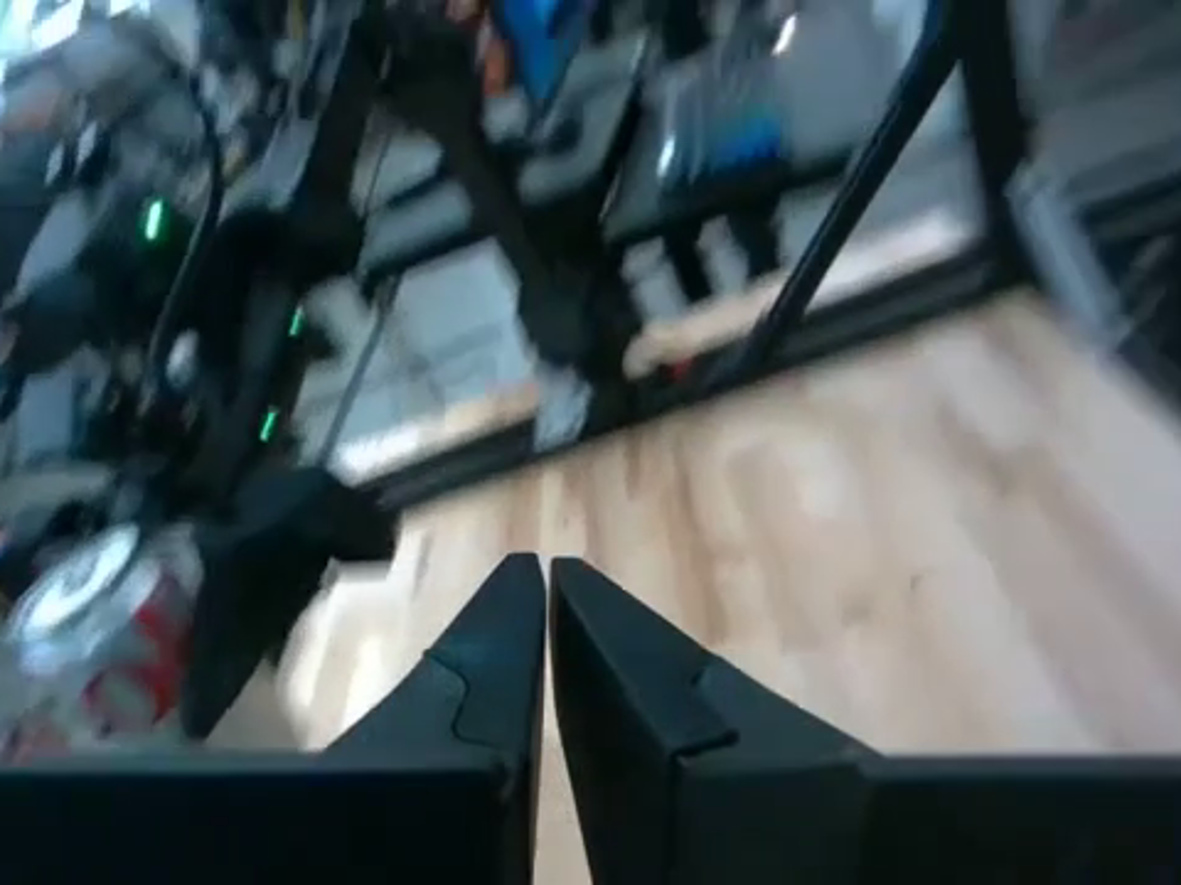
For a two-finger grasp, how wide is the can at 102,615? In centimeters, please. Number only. 7.0
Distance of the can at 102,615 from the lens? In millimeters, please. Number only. 295
